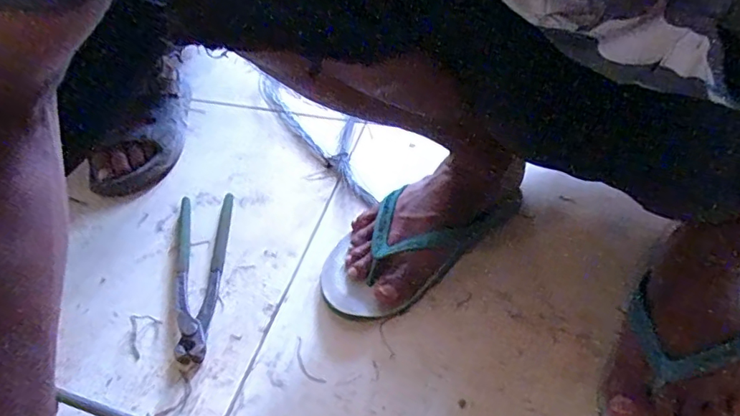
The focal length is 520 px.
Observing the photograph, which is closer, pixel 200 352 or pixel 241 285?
pixel 200 352

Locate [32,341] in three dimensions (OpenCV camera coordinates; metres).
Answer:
(-0.188, 0.075, 0.290)

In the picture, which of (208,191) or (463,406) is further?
(208,191)

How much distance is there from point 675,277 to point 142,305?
522mm

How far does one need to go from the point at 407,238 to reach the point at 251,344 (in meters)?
0.188

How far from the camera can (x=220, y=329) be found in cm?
52.5

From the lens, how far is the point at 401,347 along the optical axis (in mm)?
498

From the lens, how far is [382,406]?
1.512 feet

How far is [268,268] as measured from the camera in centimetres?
57.8

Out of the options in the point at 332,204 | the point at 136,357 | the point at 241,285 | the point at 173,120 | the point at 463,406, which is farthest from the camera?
the point at 173,120

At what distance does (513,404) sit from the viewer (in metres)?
0.452

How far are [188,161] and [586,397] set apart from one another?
0.551 meters

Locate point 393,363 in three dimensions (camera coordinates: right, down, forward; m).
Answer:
(0.022, 0.145, 0.487)

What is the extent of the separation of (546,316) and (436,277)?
0.379 feet

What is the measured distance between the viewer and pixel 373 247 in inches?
21.37

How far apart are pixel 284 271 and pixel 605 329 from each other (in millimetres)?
331

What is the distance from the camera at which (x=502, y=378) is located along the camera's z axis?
18.62 inches

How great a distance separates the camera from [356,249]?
1.834 feet

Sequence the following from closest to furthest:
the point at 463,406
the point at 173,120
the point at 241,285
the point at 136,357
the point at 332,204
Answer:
1. the point at 463,406
2. the point at 136,357
3. the point at 241,285
4. the point at 332,204
5. the point at 173,120

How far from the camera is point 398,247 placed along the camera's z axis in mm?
533

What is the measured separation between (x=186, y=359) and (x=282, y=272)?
0.437ft

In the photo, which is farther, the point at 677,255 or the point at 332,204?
the point at 332,204

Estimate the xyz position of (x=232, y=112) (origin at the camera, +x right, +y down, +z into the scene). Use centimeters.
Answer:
(-20.5, -14.2, 77.7)
